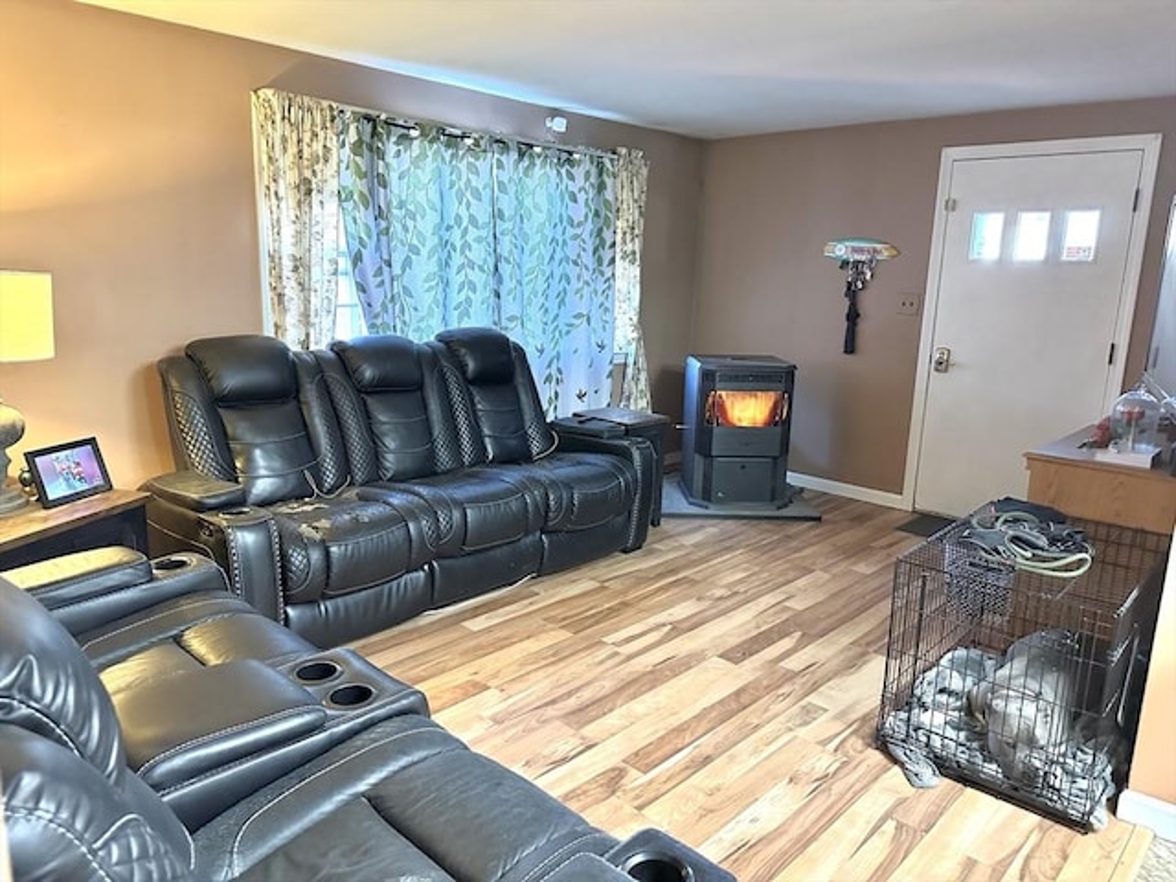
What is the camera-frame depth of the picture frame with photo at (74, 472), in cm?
299.0
